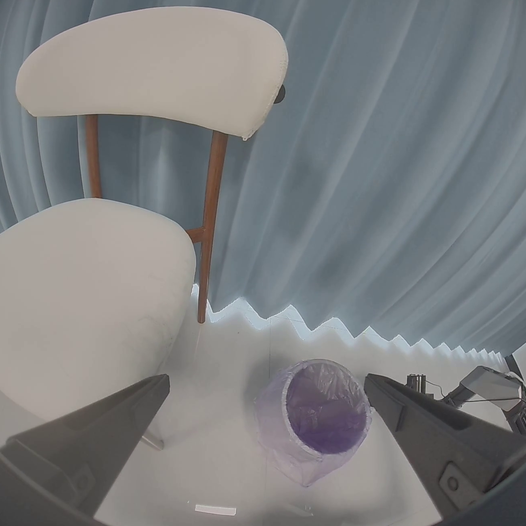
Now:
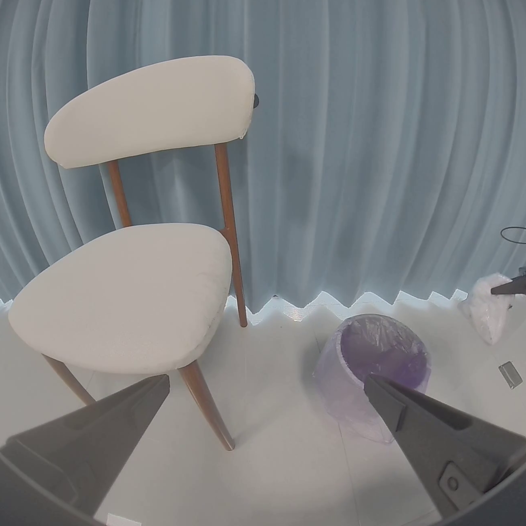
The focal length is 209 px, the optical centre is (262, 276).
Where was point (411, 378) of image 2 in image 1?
[346, 438]
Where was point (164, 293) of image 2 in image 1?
[101, 322]
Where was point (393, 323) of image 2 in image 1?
[347, 376]
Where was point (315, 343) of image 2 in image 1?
[267, 359]
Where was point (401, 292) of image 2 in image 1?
[369, 328]
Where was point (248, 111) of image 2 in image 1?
[266, 107]
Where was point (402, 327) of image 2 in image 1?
[354, 383]
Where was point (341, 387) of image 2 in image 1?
[276, 428]
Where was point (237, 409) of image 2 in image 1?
[173, 410]
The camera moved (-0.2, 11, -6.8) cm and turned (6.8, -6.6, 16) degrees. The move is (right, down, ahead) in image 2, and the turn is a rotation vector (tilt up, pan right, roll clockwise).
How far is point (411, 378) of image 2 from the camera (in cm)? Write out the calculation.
In image 1: (346, 438)
Lens distortion: too large to triangulate
Depth by eye: about 40.0 cm
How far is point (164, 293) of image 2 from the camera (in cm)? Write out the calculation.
In image 1: (101, 322)
Lens distortion: too large to triangulate
Depth by eye: about 29.7 cm
